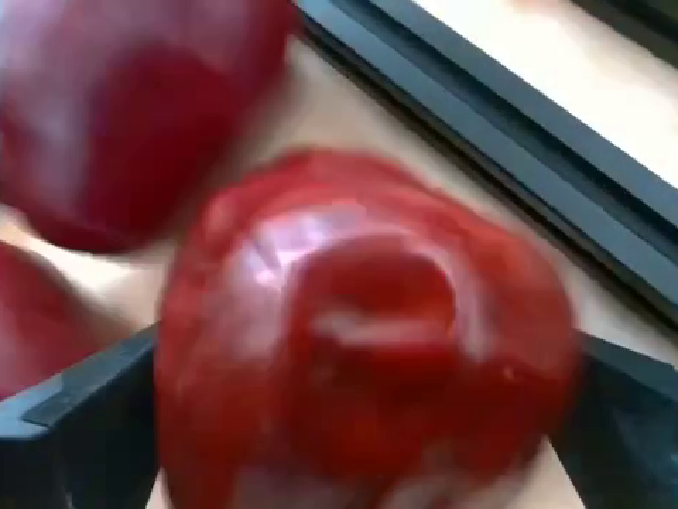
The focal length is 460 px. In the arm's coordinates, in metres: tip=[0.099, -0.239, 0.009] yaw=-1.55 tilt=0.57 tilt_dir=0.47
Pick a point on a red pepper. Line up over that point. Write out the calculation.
Red pepper: at (366, 355)
Going straight down, the gripper lands at: (362, 333)
Error right in the image ≈ 0.009 m
Error up in the image ≈ -0.002 m
Image right, in the arm's axes = (cos(yaw), sin(yaw)) = (cos(-1.55), sin(-1.55)) = (0.021, -1.000)
Image up, in the arm's axes = (-sin(yaw), cos(yaw)) = (1.000, 0.021)
Move = error right × image right + error up × image up = 0.009 × (0.021, -1.000) + (-0.002) × (1.000, 0.021) = (-0.002, -0.009) m
New position = tip + move = (0.099, -0.239) + (-0.002, -0.009) = (0.097, -0.248) m
Length of the move = √((-0.002)² + (-0.009)²) = 0.009 m
Lined up before moving (within 0.02 m)? 0.009 < 0.02, so yes
